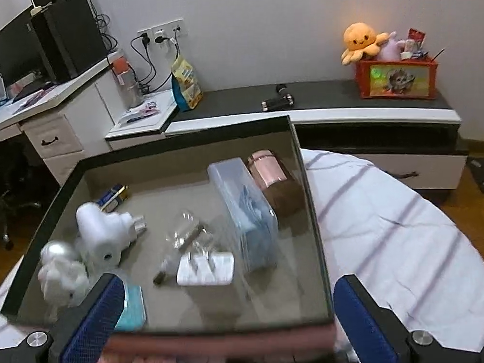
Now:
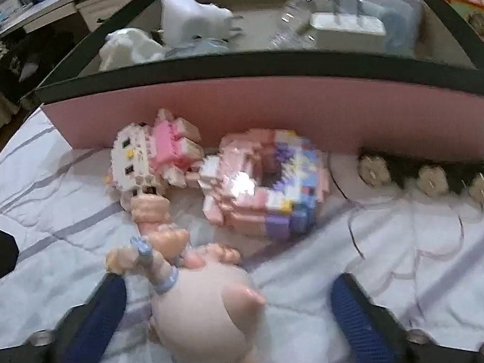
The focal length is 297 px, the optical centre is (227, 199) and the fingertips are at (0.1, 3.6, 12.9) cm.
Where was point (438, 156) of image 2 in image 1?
[291, 356]
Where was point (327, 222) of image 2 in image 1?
out of view
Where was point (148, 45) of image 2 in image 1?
[72, 269]
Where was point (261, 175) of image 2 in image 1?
out of view
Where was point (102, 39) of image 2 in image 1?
[37, 253]
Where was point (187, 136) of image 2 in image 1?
out of view
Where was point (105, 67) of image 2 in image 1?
[44, 295]
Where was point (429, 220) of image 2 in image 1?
out of view
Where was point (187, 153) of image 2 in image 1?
out of view
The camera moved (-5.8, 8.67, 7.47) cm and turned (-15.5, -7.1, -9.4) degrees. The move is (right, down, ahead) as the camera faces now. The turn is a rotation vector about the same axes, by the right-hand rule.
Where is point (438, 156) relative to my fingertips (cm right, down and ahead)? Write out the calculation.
Same point in image 1: (291, 356)
Lens distortion: too large to triangulate
Depth by eye: about 12.4 cm
Right of the camera: about 10.9 cm
Down from the camera: about -2.2 cm
Offset = (right, down, depth) - fingertips = (10.9, -2.2, 12.4) - (0.1, 3.6, 12.9) = (10.8, -5.8, -0.5) cm
Between the fingers? no
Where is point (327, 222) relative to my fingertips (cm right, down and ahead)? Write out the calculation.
Same point in image 1: out of view, so can't triangulate
Depth by eye: about 12.7 cm
Right of the camera: about 4.5 cm
Down from the camera: about 1.0 cm
Offset = (right, down, depth) - fingertips = (4.5, 1.0, 12.7) - (0.1, 3.6, 12.9) = (4.4, -2.6, -0.2) cm
Between the fingers? no
